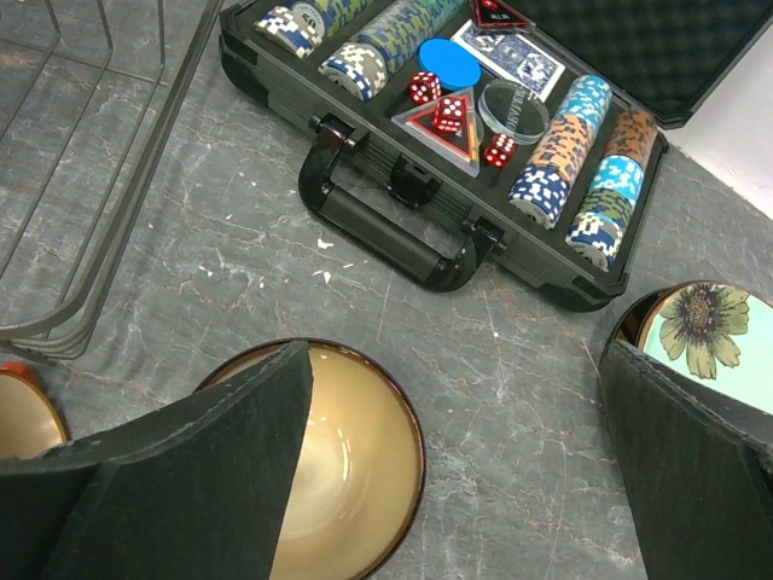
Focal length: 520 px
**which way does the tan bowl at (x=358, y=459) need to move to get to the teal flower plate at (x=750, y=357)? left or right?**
right

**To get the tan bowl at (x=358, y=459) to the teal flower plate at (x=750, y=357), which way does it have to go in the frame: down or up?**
up

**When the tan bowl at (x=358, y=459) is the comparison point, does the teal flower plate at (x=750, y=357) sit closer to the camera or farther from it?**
farther

